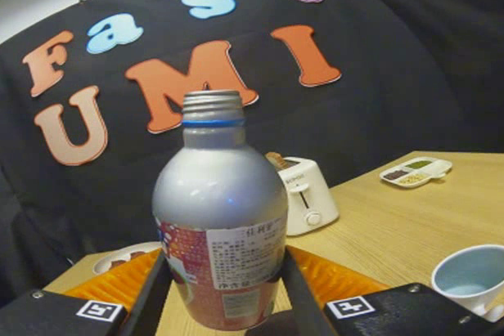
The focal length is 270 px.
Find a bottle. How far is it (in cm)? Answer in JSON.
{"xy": [218, 198], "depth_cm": 10.3}
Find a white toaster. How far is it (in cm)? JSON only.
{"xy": [312, 208], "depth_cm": 47.9}
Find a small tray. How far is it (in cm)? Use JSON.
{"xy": [422, 169], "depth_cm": 46.9}
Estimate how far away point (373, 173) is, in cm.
66.5
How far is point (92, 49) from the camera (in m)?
0.91
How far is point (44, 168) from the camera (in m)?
0.97
